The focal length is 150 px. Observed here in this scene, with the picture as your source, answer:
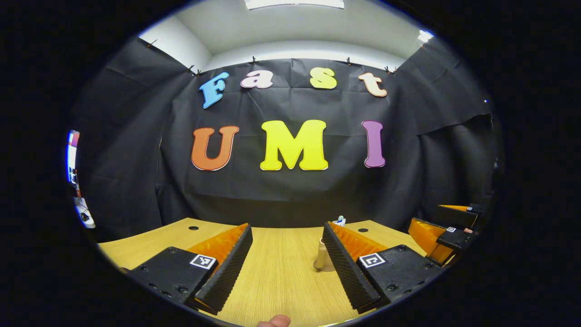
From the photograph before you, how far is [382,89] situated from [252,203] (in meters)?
0.88

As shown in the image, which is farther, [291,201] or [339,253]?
[291,201]

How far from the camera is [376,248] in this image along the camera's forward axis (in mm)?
80

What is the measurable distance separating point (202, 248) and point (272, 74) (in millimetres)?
798

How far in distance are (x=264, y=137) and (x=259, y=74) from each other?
40.5 centimetres

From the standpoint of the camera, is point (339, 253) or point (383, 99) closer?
point (339, 253)

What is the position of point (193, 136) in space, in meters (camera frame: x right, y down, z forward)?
(-0.458, -0.165, 0.572)

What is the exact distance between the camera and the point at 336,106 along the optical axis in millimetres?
609

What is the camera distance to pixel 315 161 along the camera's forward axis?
591 millimetres

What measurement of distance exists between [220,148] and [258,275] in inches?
21.84

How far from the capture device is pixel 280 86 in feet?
1.96

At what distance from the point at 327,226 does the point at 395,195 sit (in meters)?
0.58

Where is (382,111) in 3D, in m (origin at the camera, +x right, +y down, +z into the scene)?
(0.441, -0.299, 0.535)

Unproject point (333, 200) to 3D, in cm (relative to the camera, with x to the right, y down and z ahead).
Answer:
(18.9, 16.3, 58.3)

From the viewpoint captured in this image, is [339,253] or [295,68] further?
[295,68]

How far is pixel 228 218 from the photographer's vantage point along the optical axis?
0.56 meters

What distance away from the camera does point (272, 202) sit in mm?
575

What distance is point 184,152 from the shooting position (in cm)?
56.2

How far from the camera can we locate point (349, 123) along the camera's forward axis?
588 mm

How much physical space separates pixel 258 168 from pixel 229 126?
9.75 inches

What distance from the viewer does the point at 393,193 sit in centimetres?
51.8
